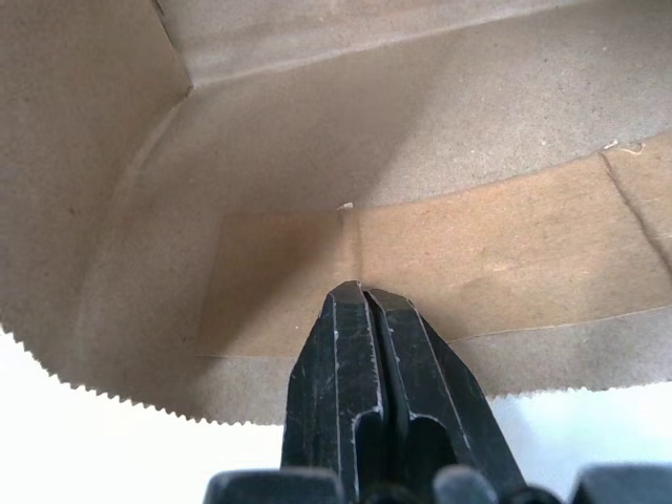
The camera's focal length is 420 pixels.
Question: Report the depth value at the spot at x=523, y=301.
Options: 0.32 m | 0.09 m | 0.17 m | 0.59 m
Answer: 0.09 m

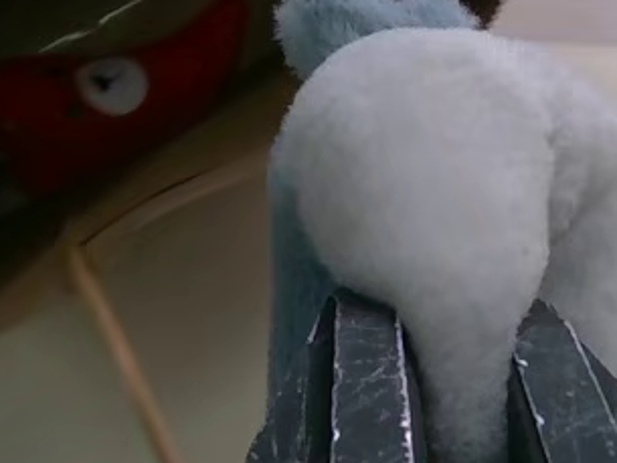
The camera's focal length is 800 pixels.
Question: Report the depth value at the spot at x=496, y=263.
Options: 0.05 m | 0.04 m | 0.07 m
Answer: 0.07 m

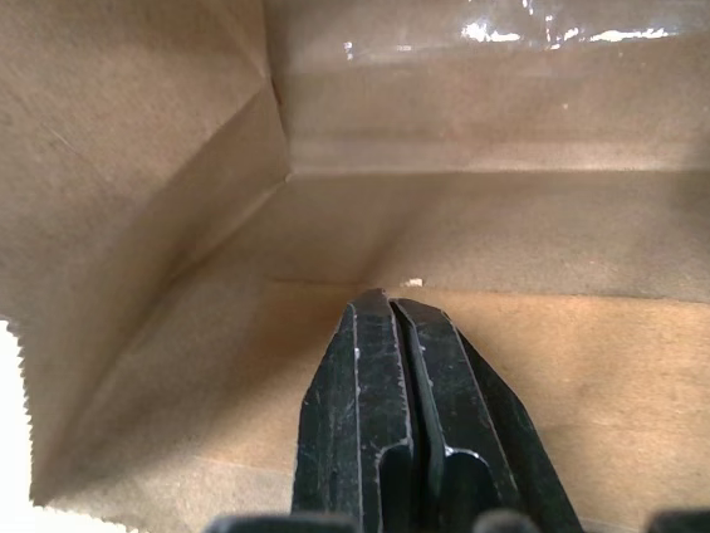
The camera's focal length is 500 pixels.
Question: Report the depth value at the spot at x=241, y=50.
Options: 0.58 m | 0.14 m | 0.29 m | 1.17 m
Answer: 0.14 m

